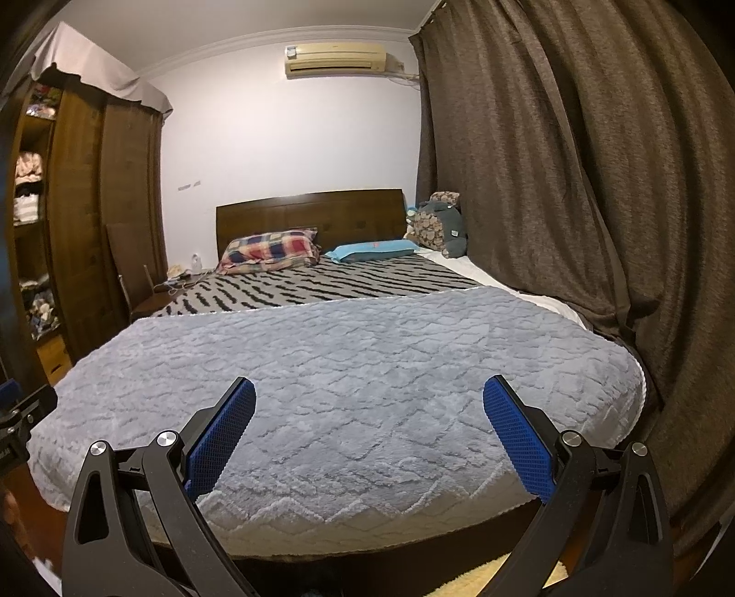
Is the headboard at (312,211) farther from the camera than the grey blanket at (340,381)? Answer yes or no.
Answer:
yes
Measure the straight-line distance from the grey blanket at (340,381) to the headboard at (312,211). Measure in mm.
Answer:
roughly 1752 millimetres
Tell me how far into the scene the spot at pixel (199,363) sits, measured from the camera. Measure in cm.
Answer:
roughly 55.5 centimetres
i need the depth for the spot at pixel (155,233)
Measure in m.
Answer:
roughly 1.775 metres
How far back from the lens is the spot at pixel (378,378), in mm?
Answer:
roughly 482 millimetres
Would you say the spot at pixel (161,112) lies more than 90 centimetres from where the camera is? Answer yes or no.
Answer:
yes
